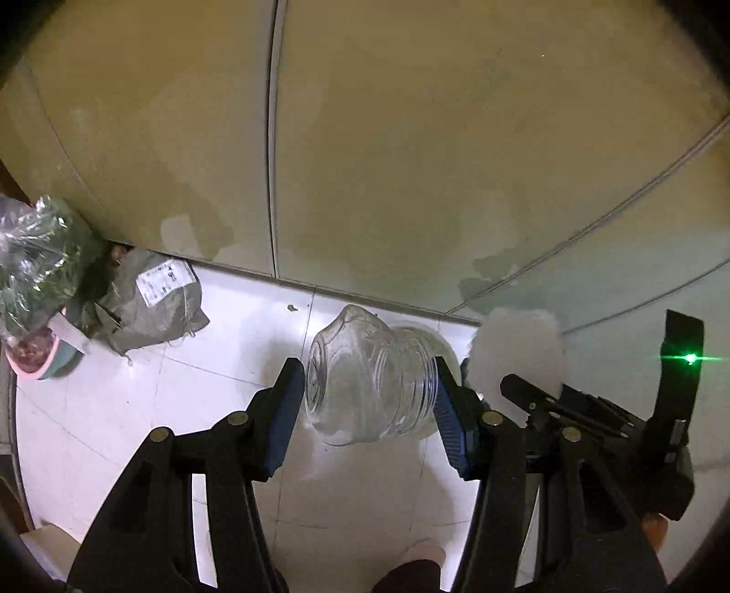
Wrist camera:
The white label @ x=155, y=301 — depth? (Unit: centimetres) From the lens, the white label @ x=155, y=301 is about 38.3 centimetres away.
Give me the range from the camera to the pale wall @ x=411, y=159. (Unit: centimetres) The pale wall @ x=411, y=159 has a depth from the camera of 20.5 centimetres.
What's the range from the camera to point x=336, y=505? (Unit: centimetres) In camera coordinates, point x=336, y=505 has a depth of 41.6 centimetres.
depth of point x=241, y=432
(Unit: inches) The distance from the camera to point x=241, y=432 is 2.6 inches.
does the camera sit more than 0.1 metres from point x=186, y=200 yes
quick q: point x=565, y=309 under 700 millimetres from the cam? yes
